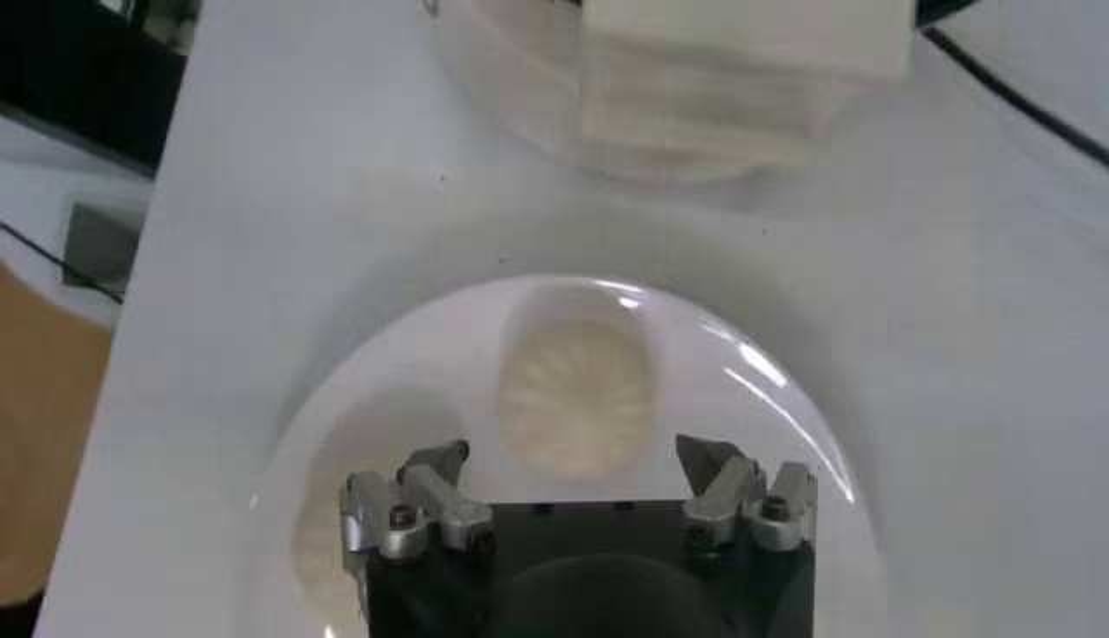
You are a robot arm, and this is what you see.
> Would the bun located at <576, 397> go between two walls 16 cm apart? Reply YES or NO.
YES
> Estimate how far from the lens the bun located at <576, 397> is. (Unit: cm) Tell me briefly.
The estimated depth of the bun located at <576, 397> from the camera is 30.4 cm.
